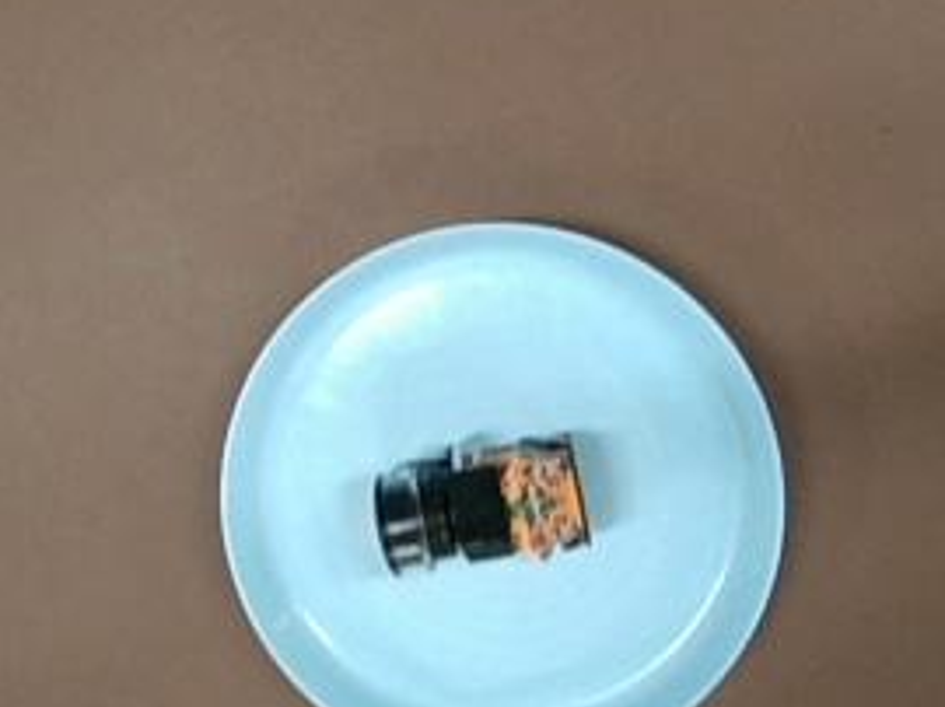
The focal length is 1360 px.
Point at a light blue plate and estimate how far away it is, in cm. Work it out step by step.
Position in the image: (481, 330)
Opposite edges: (222, 500), (782, 500)
Apparent size = 782 - 222 = 560 px
True size ~ 18.4 cm
Depth = focal length * true size / apparent size = 1360 * 18.4 / 560 = 44.7 cm
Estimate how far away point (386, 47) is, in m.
0.446
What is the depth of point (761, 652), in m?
0.464
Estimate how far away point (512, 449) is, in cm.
44.0
